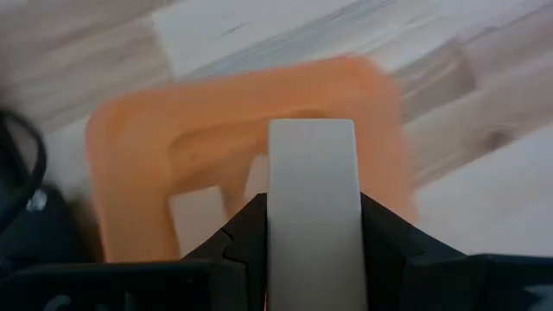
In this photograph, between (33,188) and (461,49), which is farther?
(461,49)

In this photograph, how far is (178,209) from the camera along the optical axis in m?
0.162

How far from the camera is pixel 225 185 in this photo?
17.1 cm

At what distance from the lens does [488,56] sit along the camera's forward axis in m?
0.194

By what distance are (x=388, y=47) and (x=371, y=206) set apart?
0.461ft

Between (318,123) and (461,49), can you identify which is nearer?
(318,123)

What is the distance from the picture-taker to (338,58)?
18.6cm

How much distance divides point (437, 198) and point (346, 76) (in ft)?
0.344

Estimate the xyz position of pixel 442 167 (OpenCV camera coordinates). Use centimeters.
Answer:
(11.3, 0.6, 19.2)

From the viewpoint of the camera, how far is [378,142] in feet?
0.611

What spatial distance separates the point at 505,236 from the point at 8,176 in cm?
32.5

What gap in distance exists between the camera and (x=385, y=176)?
18.6 centimetres

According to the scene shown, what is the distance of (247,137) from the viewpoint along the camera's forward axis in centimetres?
17.7

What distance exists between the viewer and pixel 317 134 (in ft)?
0.303

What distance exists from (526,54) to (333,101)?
0.475 feet

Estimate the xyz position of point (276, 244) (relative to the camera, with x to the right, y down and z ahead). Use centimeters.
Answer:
(-0.1, 2.5, 8.1)

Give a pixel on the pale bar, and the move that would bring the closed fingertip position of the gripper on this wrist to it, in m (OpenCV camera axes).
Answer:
[312, 207], offset (0.000, -0.004, -0.026)

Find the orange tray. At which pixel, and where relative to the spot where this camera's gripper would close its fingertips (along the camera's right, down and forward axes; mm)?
(130, 148), offset (-101, -25, 59)

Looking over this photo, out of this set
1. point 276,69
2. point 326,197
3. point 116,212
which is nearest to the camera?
point 326,197
